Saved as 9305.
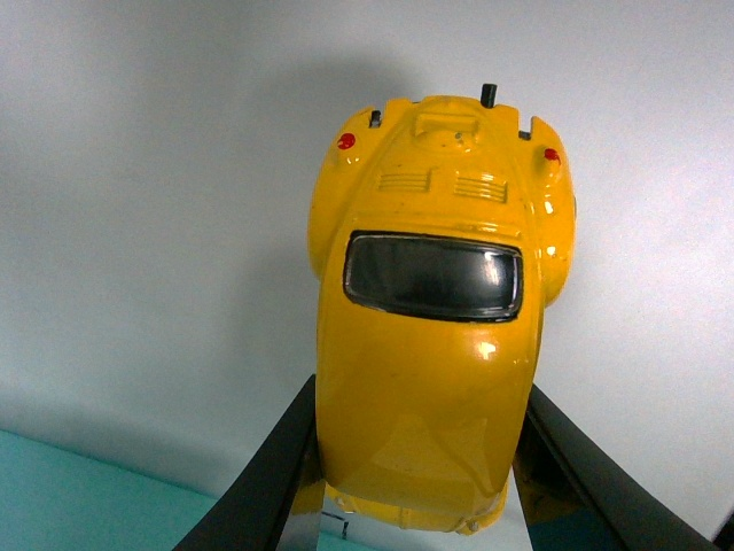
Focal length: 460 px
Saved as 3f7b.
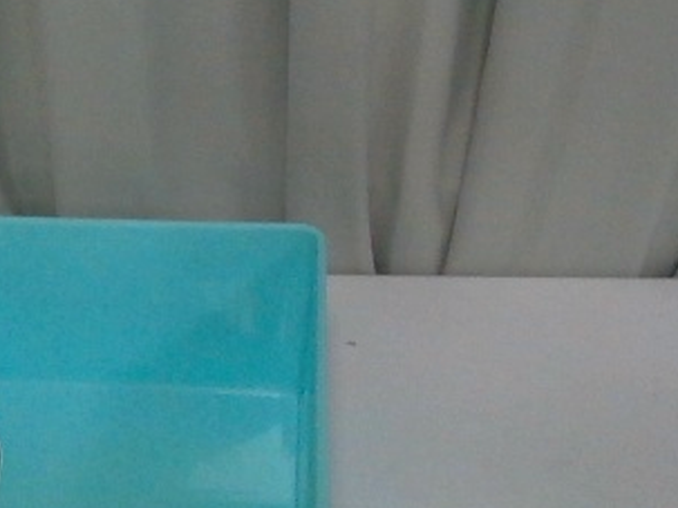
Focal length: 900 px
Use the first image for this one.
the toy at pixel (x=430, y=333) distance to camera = 65 millimeters
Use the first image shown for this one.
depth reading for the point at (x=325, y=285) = 72 millimeters
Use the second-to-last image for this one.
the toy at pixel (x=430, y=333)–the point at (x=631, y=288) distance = 97 millimeters
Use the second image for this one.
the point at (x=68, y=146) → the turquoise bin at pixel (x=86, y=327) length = 114 millimeters
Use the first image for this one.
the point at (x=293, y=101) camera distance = 131 millimeters
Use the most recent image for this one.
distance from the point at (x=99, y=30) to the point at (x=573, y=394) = 324 millimeters
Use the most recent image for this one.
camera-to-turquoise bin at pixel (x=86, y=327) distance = 461 millimeters
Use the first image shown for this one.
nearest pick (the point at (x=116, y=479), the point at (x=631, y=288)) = The point at (x=631, y=288)
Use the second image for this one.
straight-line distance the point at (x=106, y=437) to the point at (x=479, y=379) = 206 millimeters
